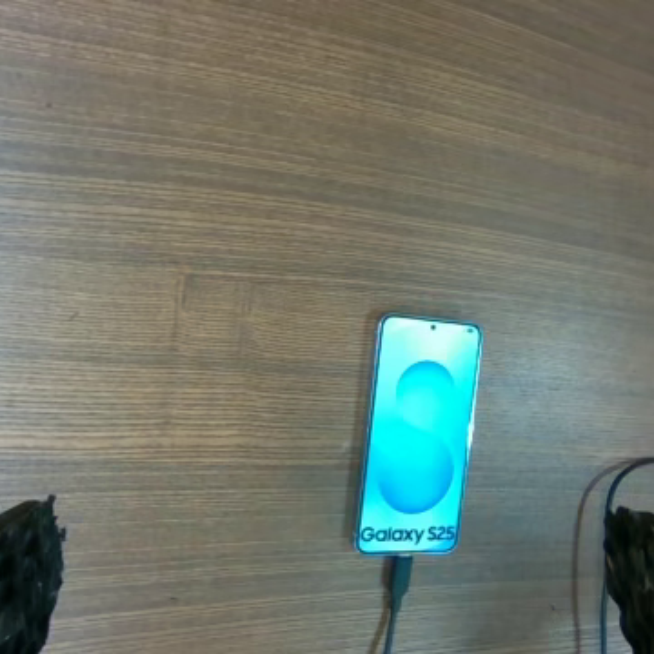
Prompt: What is the real-world size of the phone at its longest in centimeters?
Response: 14.4cm

